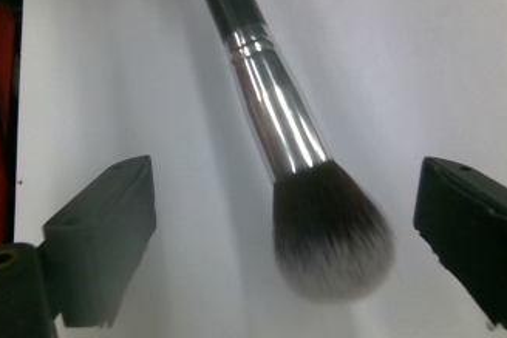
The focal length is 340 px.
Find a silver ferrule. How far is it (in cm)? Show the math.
Location: (292, 148)
Edges: (247, 109), (298, 89)
Size in pixels = sqrt((298 - 247)^2 + (109 - 89)^2) = 55 px
Physical size: about 1.7 cm
Depth = focal length * physical size / size in pixels = 340 * 1.7 / 55 = 10.5 cm
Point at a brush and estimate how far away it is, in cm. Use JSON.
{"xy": [333, 241], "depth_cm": 9.1}
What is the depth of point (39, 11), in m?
0.190
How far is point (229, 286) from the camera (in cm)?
16.0
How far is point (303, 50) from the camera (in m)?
0.182
